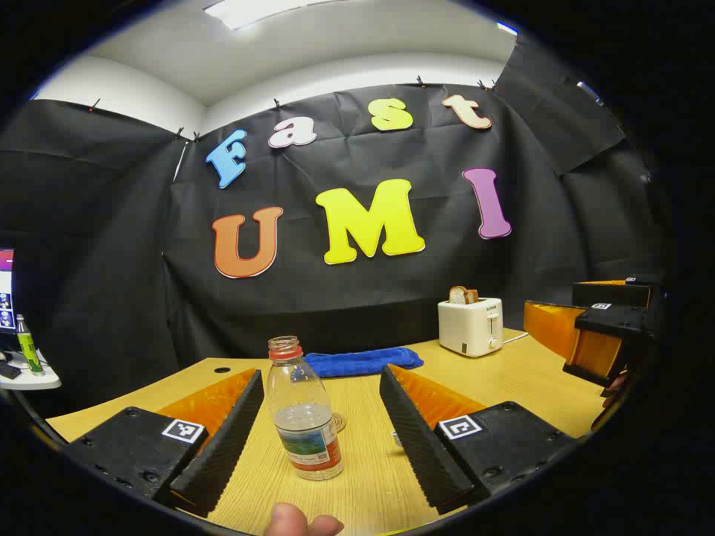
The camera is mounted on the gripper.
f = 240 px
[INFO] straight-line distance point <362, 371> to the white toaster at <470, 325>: 27.4cm
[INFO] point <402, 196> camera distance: 74.9cm
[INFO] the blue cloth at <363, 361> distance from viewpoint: 55.1cm
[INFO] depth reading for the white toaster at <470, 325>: 49.0cm
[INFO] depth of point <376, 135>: 81.5cm
